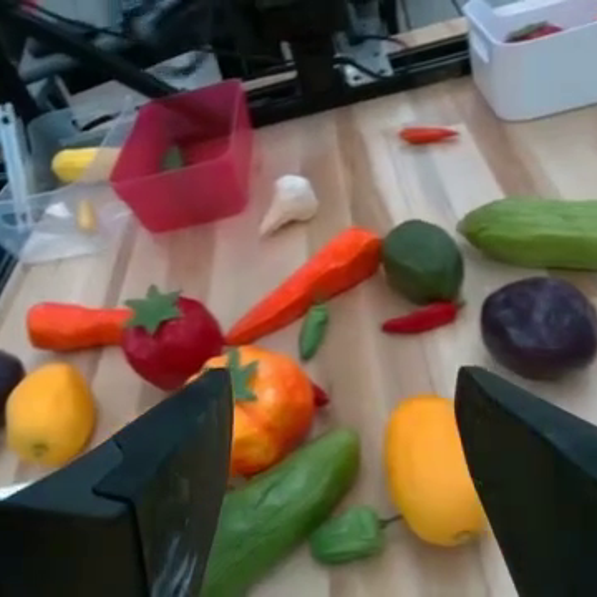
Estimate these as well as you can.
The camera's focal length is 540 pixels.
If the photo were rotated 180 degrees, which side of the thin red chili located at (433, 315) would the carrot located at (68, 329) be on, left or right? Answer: right
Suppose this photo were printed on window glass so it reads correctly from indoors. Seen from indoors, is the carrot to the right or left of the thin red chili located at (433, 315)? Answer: left
